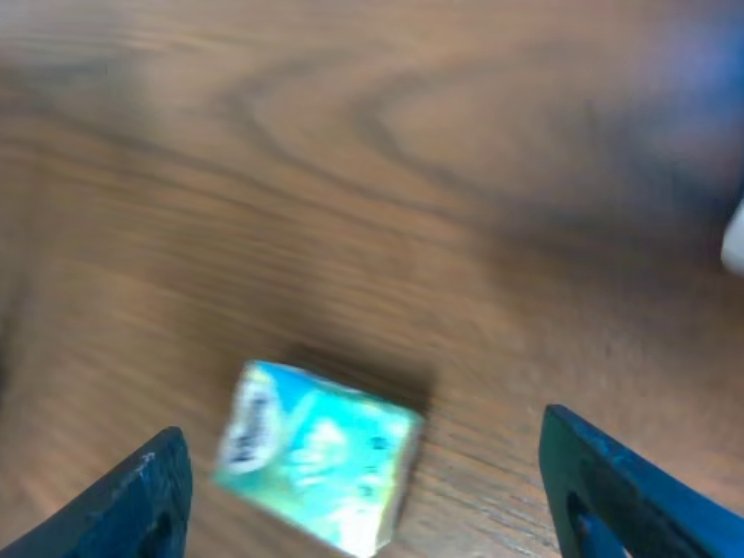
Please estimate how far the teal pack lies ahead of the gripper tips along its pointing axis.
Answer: 72 mm
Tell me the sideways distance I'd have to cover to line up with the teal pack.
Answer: 12 mm left
